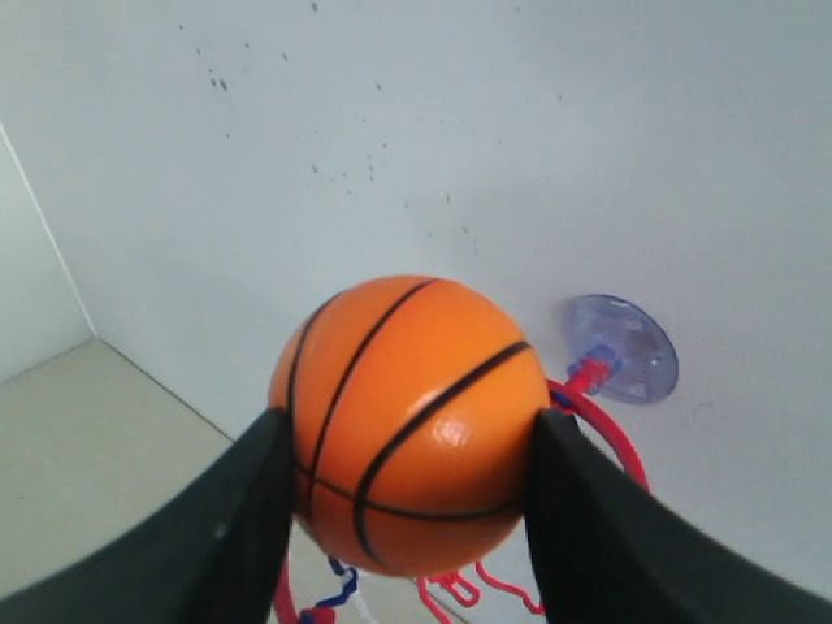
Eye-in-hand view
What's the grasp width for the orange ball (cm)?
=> 4.7 cm
